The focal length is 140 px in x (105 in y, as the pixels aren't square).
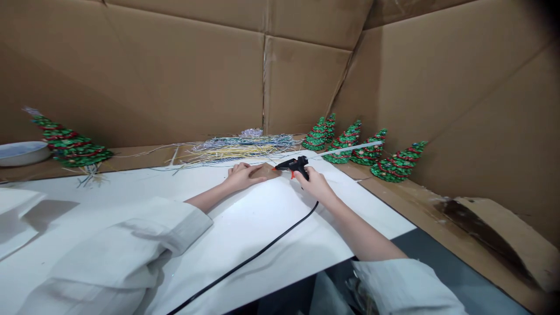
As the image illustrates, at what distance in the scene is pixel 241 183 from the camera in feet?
1.123

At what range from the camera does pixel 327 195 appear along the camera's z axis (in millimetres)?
271

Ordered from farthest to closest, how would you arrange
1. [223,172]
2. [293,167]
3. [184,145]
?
[184,145], [223,172], [293,167]

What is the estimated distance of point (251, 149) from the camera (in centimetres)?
51.6

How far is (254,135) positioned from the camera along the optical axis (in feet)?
2.179

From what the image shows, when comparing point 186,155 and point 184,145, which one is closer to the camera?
point 186,155

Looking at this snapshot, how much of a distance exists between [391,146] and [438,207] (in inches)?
10.74

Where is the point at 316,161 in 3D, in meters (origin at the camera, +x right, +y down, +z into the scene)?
(0.143, 0.015, 0.514)

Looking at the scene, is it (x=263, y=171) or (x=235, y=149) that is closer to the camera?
(x=263, y=171)

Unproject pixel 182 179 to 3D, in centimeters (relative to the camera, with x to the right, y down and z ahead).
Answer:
(-26.3, 7.8, 37.6)

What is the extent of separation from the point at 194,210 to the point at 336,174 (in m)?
0.403

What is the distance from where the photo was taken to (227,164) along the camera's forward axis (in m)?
0.462

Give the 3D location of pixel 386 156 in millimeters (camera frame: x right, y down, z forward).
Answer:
(407, -12, 516)

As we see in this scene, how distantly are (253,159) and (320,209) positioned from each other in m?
0.293

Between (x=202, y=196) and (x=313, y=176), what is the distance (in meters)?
0.245

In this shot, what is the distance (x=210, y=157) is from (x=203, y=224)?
0.288m

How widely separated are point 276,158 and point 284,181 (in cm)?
14.1

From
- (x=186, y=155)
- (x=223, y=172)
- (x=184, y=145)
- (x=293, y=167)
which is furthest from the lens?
(x=184, y=145)

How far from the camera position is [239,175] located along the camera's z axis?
0.350 meters

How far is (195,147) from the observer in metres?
0.511

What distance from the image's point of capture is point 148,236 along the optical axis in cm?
19.7

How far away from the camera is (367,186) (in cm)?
40.8
